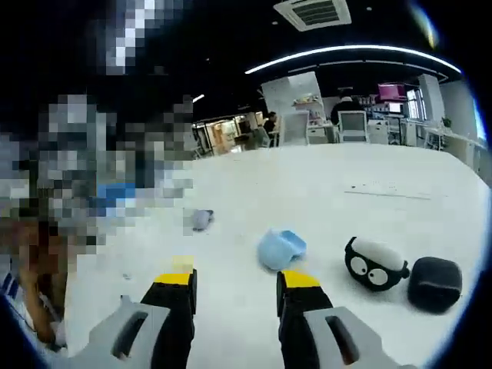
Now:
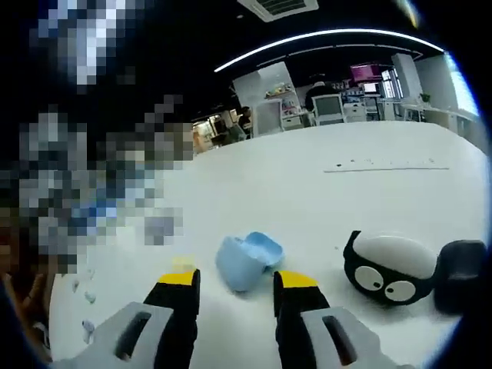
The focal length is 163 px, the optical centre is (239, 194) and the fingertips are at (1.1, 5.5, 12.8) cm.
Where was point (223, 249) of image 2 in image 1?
[264, 239]
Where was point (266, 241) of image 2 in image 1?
[295, 237]
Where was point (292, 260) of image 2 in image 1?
[311, 252]
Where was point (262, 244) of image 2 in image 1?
[292, 239]
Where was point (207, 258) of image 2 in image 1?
[241, 247]
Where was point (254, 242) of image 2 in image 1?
[286, 237]
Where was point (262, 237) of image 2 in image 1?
[292, 235]
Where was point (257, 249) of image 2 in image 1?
[288, 242]
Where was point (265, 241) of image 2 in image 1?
[294, 237]
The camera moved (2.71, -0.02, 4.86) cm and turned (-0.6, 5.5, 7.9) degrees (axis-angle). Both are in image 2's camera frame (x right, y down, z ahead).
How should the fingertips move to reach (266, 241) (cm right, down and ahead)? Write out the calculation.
Same point in image 1: (295, 237)
Lens distortion: too large to triangulate
Depth ≈ 13.5 cm
Right of the camera = (x − centre x) × depth ÷ focal length = (266 − 239) × 13.5 ÷ 163 = 2.2 cm
Down from the camera = (y − centre y) × depth ÷ focal length = (241 − 194) × 13.5 ÷ 163 = 3.9 cm
From the fingertips = (right, down, depth) − fingertips = (2.2, 3.9, 13.5) − (1.1, 5.5, 12.8) = (1.1, -1.6, 0.7) cm
Between the fingers? maybe
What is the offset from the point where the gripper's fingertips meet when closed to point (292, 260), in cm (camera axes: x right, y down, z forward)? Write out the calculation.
Same point in image 1: (311, 252)
Lens distortion: too large to triangulate
Depth ≈ 13.4 cm
Right of the camera ≈ 4.8 cm
Down from the camera ≈ 6.0 cm
From the fingertips = (right, down, depth) − fingertips = (4.8, 6.0, 13.4) − (1.1, 5.5, 12.8) = (3.7, 0.5, 0.6) cm
Between the fingers? maybe
